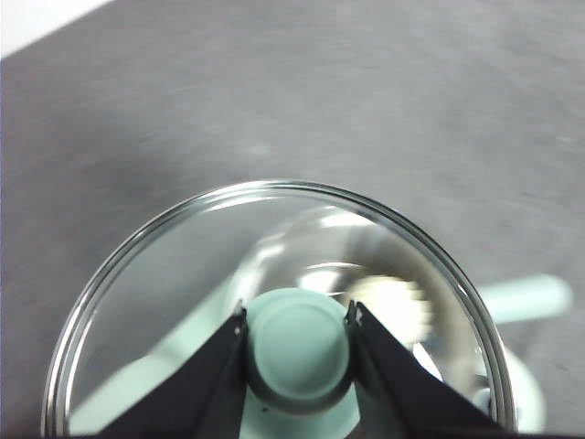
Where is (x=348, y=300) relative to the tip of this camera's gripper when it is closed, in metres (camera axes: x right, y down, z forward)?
(0.017, -0.001, 0.025)

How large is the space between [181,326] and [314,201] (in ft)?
0.248

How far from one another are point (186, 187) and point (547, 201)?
0.401m

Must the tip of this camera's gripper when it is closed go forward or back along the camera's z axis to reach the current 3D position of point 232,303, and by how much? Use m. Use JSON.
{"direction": "forward", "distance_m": 0.050}

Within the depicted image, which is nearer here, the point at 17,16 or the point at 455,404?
the point at 455,404

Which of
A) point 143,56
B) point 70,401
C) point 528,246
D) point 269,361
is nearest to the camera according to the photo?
point 269,361

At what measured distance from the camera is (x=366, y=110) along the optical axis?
1.624 ft

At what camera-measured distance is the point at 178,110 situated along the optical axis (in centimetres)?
46.0

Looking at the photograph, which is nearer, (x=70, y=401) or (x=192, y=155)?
(x=70, y=401)

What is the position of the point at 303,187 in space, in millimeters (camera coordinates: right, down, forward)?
(2, -14, 177)

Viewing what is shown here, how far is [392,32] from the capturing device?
1.810 feet

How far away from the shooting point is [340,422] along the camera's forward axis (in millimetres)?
116

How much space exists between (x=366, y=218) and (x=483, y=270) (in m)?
0.310

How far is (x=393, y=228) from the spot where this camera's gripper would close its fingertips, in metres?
0.068

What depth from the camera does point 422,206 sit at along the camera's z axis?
453 mm

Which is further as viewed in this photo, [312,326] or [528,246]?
[528,246]

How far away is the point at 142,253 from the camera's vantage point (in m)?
0.160

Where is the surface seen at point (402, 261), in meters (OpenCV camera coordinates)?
(0.042, 0.017, 0.169)

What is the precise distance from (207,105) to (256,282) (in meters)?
0.344

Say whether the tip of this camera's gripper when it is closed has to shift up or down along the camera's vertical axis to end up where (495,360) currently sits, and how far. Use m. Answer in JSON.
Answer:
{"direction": "down", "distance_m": 0.021}

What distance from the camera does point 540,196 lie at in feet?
1.568

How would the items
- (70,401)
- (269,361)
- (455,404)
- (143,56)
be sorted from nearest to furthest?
(455,404)
(269,361)
(70,401)
(143,56)

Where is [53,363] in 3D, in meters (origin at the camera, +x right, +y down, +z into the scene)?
(-0.082, 0.048, 0.140)

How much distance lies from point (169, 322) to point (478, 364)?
0.120 metres

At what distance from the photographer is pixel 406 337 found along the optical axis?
0.528ft

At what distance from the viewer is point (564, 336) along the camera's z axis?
16.37 inches

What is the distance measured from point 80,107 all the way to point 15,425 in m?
0.308
